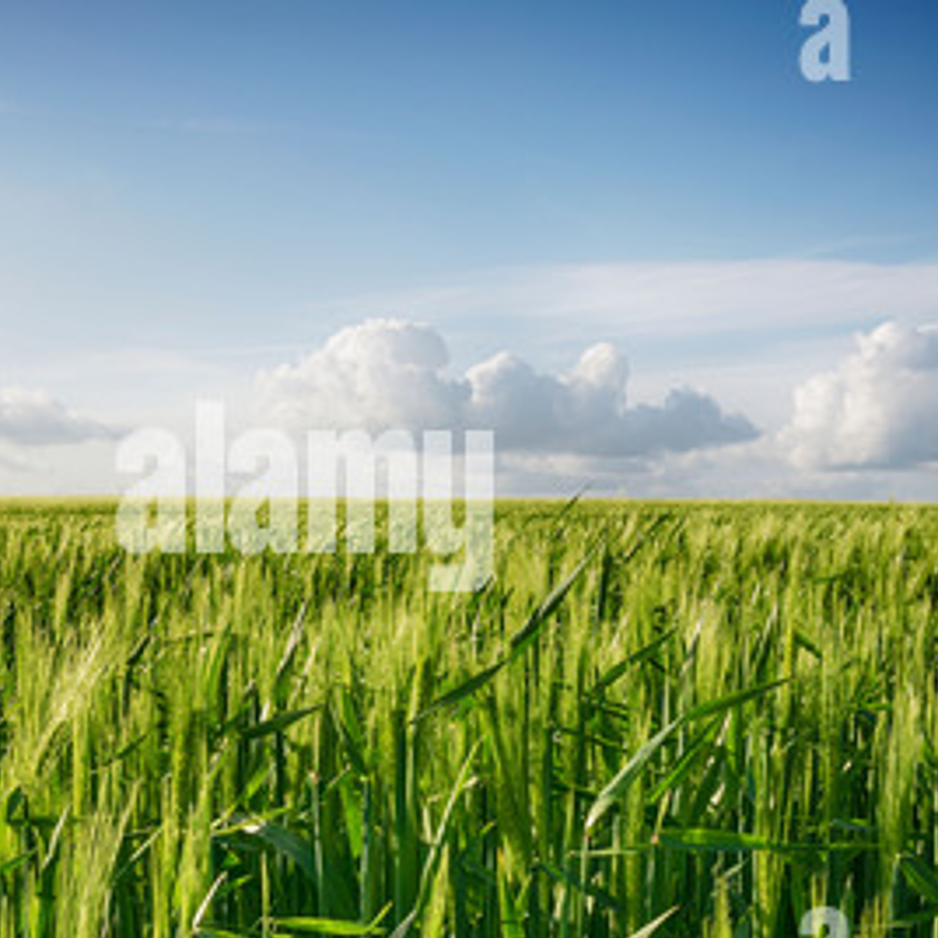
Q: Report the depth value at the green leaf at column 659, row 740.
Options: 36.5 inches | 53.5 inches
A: 36.5 inches
